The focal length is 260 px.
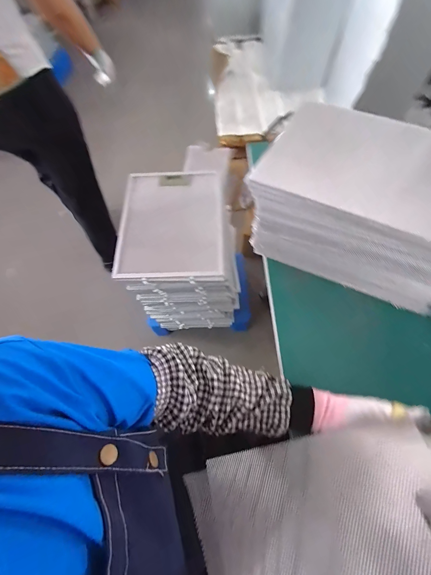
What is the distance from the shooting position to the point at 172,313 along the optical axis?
2.953 ft

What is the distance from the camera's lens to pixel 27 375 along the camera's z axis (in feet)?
0.65

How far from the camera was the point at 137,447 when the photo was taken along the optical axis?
0.846 ft

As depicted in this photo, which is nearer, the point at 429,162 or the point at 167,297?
the point at 429,162

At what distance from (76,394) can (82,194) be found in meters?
1.47

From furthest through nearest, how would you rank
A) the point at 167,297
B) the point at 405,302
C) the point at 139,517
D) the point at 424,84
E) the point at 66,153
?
the point at 424,84 → the point at 66,153 → the point at 167,297 → the point at 405,302 → the point at 139,517

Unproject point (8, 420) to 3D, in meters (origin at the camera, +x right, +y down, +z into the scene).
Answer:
(-0.139, 0.089, 0.177)

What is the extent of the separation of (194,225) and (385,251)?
0.42 metres

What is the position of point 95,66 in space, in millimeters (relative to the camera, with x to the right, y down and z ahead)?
(-633, -1171, 1399)

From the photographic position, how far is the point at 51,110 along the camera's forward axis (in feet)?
2.80

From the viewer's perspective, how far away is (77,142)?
1.04 metres

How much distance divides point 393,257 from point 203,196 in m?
0.45

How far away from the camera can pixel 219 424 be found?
372mm

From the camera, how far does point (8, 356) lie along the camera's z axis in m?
0.20

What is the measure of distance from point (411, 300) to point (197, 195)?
0.52 meters

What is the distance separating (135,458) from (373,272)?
46.6 cm

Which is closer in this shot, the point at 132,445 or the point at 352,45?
the point at 132,445

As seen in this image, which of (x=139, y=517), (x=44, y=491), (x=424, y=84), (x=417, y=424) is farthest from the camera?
(x=424, y=84)

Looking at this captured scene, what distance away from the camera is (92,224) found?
1.76 metres

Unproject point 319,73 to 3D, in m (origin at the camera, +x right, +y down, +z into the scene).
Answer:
(0.728, -1.493, 1.850)

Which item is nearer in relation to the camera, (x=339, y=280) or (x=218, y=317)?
(x=339, y=280)

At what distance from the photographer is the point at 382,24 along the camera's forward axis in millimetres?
1502

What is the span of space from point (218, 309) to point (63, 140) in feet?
2.88
